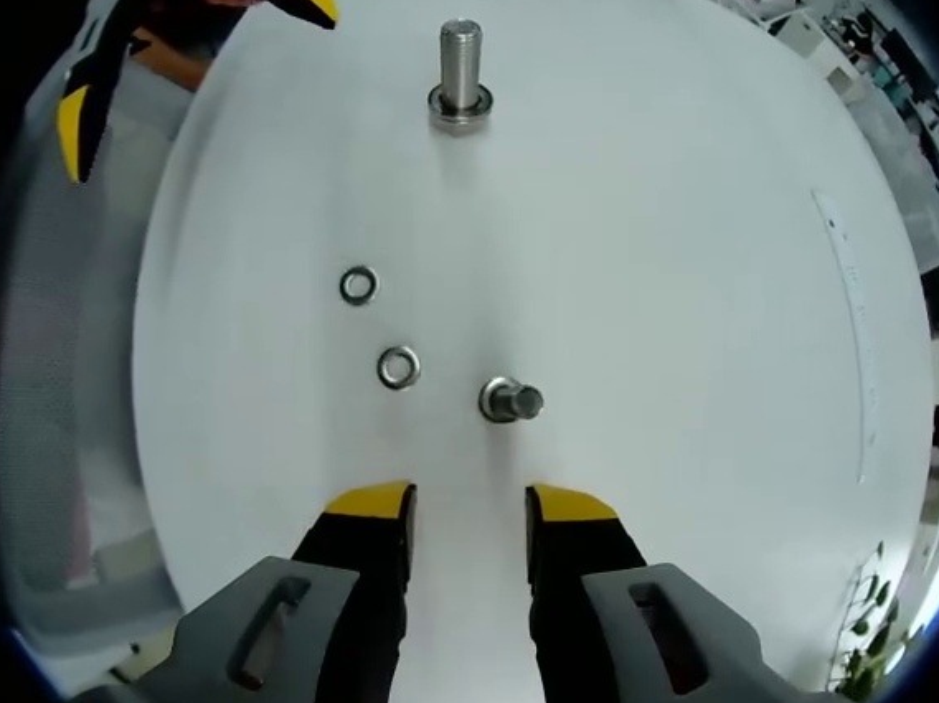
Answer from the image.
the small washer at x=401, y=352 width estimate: 2 centimeters
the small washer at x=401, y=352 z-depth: 15 centimeters
